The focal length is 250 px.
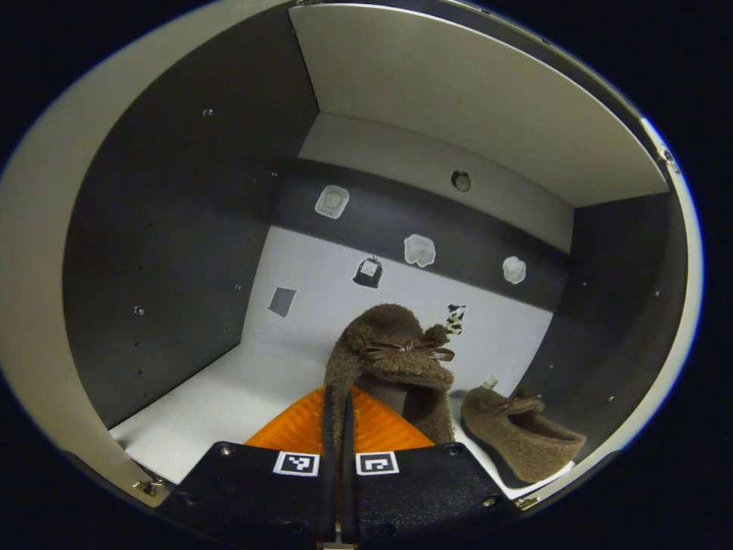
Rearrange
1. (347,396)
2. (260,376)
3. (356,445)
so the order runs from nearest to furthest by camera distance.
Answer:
1. (356,445)
2. (347,396)
3. (260,376)

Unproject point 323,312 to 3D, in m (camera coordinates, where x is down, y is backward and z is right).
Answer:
(0.056, -0.316, -0.057)

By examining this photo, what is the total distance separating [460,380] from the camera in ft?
1.094

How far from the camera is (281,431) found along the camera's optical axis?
0.079 metres

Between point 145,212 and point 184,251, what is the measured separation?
58 mm

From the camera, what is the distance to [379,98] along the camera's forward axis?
238 mm

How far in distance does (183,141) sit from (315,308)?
0.877 ft

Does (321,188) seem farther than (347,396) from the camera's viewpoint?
Yes

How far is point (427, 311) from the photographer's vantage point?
1.050ft

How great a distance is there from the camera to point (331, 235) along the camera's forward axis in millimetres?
304

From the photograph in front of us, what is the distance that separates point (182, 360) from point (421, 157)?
0.396 meters

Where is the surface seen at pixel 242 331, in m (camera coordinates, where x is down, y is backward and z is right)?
(0.094, -0.317, -0.181)

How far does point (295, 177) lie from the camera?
291mm

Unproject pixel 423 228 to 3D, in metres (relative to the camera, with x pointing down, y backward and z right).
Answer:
(-0.068, -0.307, 0.075)

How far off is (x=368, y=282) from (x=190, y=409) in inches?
10.45

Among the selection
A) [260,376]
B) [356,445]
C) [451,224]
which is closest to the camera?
[356,445]

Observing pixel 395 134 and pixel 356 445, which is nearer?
pixel 356 445

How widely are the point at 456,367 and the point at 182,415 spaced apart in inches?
14.12

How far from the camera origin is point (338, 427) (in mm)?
90

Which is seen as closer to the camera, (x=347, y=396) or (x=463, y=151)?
(x=347, y=396)

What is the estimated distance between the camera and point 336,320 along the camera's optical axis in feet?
1.041

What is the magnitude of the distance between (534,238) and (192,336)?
468mm

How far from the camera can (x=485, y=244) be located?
312 mm
